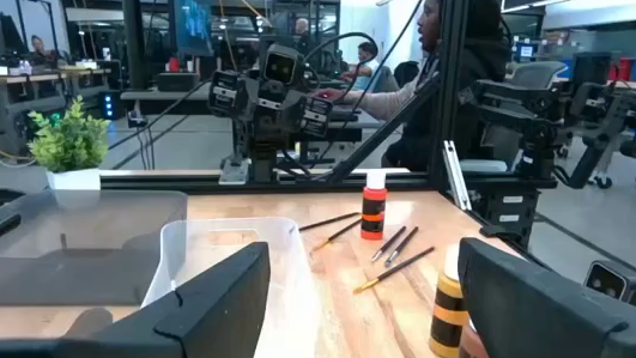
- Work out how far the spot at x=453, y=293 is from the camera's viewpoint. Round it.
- roughly 32 centimetres
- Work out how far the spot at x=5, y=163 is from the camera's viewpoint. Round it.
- roughly 383 centimetres
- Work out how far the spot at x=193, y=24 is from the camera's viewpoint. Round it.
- roughly 132 centimetres
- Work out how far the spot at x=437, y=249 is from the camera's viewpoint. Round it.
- roughly 54 centimetres
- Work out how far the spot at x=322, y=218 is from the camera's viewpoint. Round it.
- roughly 64 centimetres
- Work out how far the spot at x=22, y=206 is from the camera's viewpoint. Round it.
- roughly 48 centimetres
